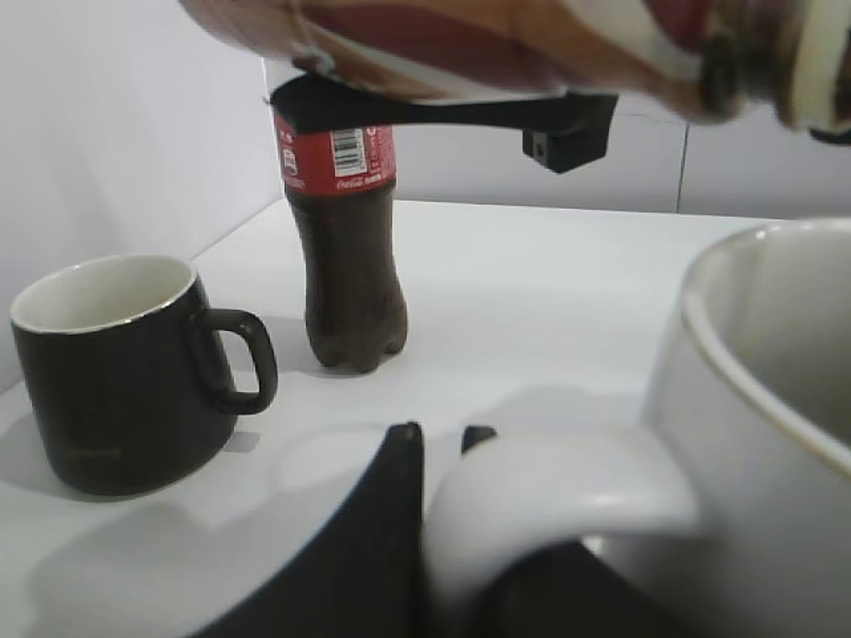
farther item, the black mug seen at (121, 366) vs the cola bottle seen at (343, 239) - the cola bottle
the black mug seen at (121, 366) span across - 10.5 centimetres
